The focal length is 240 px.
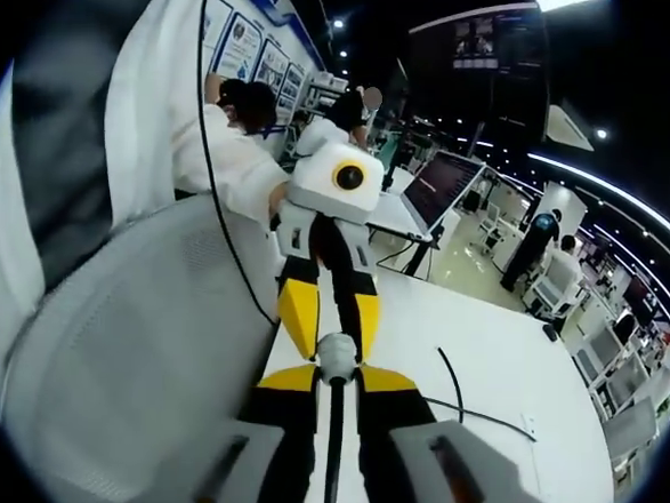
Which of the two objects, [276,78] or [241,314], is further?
[276,78]

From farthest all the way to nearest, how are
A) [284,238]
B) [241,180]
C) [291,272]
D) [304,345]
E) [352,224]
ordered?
[241,180] → [352,224] → [284,238] → [291,272] → [304,345]

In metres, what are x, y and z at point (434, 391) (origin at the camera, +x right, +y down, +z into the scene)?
(0.182, 0.257, 0.362)

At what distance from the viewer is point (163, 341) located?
183 millimetres

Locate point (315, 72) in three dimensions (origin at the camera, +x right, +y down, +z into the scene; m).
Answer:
(-0.352, -3.069, 3.287)

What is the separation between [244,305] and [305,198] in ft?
0.678

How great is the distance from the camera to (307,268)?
163 mm

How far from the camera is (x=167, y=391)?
0.569 ft

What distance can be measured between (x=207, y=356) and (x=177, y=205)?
179 millimetres

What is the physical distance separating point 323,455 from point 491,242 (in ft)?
14.868

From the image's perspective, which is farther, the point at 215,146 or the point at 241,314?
the point at 241,314

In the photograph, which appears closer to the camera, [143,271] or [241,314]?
[143,271]

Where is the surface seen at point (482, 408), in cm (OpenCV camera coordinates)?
(29.3, 31.2, 33.7)

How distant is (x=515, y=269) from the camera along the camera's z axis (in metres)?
2.706

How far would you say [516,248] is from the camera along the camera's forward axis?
2980mm

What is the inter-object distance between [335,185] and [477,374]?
0.512m

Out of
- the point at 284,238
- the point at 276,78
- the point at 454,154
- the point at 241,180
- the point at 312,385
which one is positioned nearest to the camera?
the point at 312,385

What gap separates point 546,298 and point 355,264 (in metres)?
2.728

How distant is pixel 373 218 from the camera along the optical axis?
0.599m

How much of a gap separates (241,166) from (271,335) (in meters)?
0.280

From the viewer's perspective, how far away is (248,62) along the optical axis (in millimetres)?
1657

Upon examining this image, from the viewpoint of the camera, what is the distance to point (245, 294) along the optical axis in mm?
330

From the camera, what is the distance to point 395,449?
0.045 m
